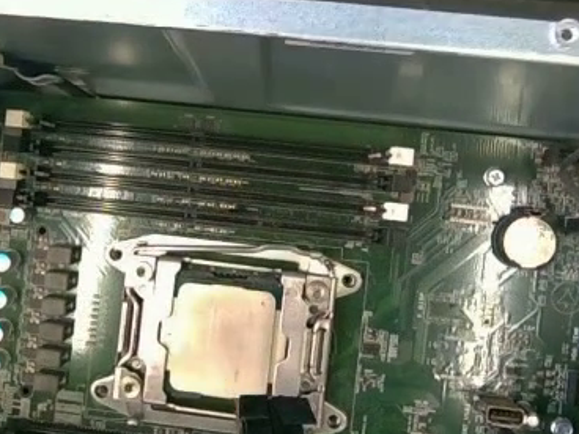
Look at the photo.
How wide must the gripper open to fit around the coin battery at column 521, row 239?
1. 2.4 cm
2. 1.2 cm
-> 1
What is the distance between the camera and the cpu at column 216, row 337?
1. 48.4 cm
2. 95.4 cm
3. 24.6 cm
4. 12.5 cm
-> 3
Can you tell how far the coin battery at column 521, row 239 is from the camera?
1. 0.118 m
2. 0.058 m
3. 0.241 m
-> 3
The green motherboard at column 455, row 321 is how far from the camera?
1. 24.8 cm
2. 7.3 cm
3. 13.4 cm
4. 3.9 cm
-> 1
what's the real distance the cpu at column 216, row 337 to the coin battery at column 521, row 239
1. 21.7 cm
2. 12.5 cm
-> 2
